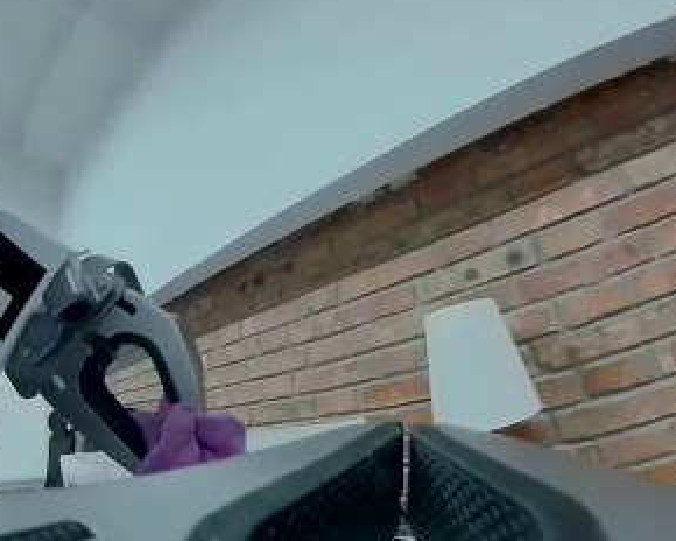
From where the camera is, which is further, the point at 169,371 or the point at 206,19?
the point at 206,19

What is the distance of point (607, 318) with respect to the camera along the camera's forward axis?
44.9cm

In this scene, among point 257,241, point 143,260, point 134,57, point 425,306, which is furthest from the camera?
point 134,57

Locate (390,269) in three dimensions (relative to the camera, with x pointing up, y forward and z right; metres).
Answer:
(0.002, 0.720, 0.107)

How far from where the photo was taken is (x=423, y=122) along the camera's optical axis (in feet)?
1.82

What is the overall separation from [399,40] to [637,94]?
1.531ft

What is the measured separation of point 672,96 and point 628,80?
8.7 centimetres

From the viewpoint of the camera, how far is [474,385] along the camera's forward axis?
422 millimetres

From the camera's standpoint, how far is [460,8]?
1.767 feet

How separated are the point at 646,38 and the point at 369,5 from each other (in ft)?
1.93

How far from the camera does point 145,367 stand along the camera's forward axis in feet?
4.61

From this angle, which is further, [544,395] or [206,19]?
[206,19]

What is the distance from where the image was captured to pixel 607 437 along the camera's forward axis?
420 millimetres

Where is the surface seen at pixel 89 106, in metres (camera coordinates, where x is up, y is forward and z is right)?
(1.116, 2.171, -1.793)

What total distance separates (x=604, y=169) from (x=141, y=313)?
0.66m

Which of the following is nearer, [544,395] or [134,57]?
[544,395]

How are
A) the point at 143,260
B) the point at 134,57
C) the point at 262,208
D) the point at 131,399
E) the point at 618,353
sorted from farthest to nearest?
the point at 134,57 > the point at 131,399 > the point at 143,260 > the point at 262,208 > the point at 618,353

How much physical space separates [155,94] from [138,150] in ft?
0.92

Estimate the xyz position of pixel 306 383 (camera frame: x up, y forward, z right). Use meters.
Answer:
(-0.265, 0.821, -0.077)

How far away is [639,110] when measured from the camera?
1.432 ft

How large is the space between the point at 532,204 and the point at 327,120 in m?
0.44

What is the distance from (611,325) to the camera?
17.40 inches

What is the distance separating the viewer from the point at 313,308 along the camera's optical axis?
842 mm
